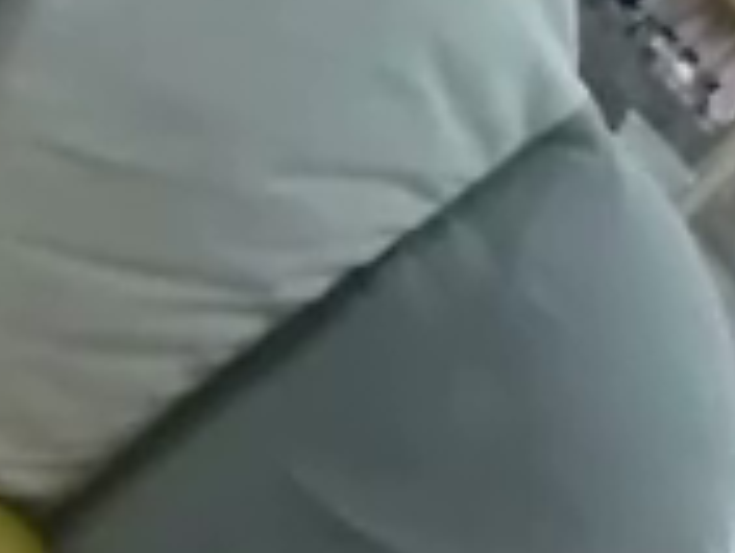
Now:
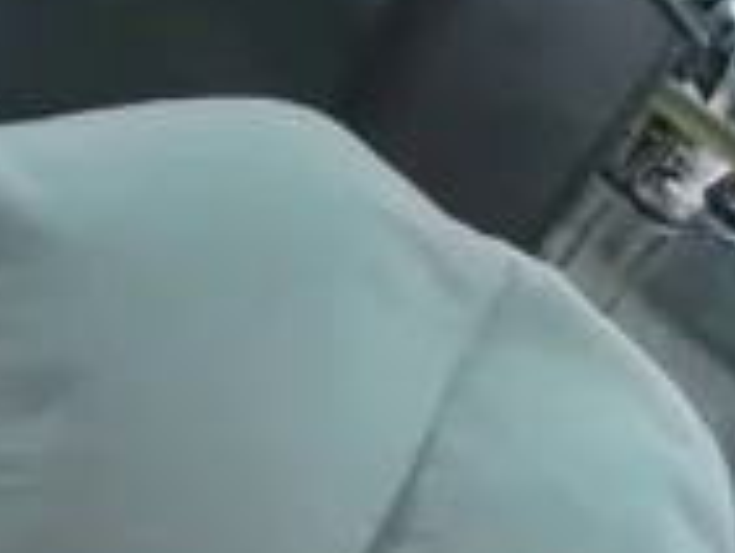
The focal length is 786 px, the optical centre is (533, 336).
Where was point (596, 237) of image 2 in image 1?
out of view
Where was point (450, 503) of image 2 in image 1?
out of view
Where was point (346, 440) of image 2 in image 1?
out of view
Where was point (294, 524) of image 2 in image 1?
out of view
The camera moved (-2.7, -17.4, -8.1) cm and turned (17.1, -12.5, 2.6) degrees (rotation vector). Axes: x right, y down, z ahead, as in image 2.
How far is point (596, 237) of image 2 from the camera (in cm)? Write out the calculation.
In image 1: out of view, so can't triangulate
Depth by eye ≈ 289.9 cm
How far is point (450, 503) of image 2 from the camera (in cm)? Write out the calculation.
In image 1: out of view, so can't triangulate
Depth by eye ≈ 37.1 cm
